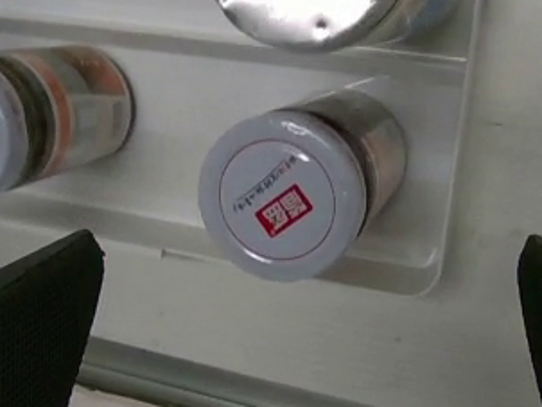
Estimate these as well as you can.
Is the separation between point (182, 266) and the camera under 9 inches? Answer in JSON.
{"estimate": false}
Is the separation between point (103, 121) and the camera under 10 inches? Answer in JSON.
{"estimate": false}
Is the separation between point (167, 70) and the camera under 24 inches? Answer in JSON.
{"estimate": true}
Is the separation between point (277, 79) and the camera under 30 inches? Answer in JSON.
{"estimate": true}
